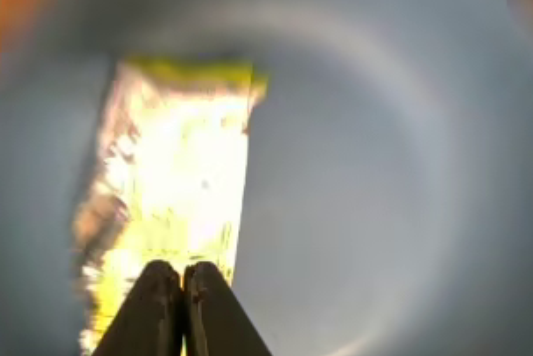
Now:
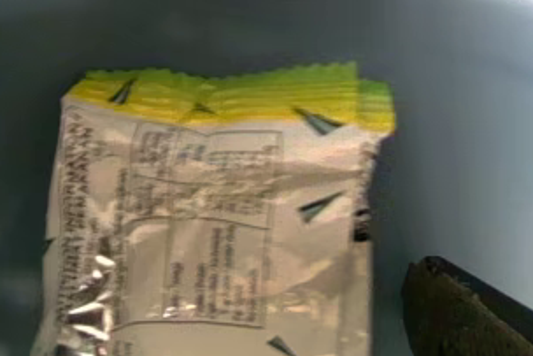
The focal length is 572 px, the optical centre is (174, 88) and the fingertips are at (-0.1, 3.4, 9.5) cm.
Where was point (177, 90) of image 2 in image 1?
[169, 66]
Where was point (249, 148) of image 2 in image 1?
[201, 92]
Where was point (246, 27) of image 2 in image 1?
[204, 44]
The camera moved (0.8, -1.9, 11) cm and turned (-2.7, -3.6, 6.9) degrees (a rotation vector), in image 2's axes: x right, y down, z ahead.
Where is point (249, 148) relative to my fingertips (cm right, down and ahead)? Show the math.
In image 1: (201, 92)
Lens distortion: small
With the camera's turn undone = (201, 92) rotated by (2.7, 3.6, -6.9) degrees = (236, 60)
Disparity in y = 60 - 148 = -88 px
Pixels from centre = 60 - 88 = -28 px
Depth = (focal length · move down - pixels from centre · move ahead) / disparity = (572 · (-1.9) - (-28) · 11) / (-88) = (-1086.8 - (-308)) / (-88) = -778.8 / (-88) = 8.8 cm
Right of the camera = (x - centre x) · depth / focal length = (249 - 174) · 8.8 / 572 = 1.2 cm
Down from the camera = (y - centre y) · depth / focal length = (148 - 88) · 8.8 / 572 = 0.9 cm
Offset = (right, down, depth) - fingertips = (1.2, 0.9, 8.8) - (-0.1, 3.4, 9.5) = (1.3, -2.5, -0.7) cm
Between the fingers? no
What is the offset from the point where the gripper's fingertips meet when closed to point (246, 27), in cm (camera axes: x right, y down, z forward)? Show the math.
In image 1: (204, 44)
Lens distortion: small, but the point shifts too little to triangulate reliably
Estimated depth ≈ 10.1 cm
Right of the camera = (x - centre x) · depth / focal length = (246 - 174) · 10.1 / 572 = 1.3 cm
Down from the camera = (y - centre y) · depth / focal length = (27 - 88) · 10.1 / 572 = -1.1 cm
Offset = (right, down, depth) - fingertips = (1.3, -1.1, 10.1) - (-0.1, 3.4, 9.5) = (1.4, -4.5, 0.6) cm
Between the fingers? no
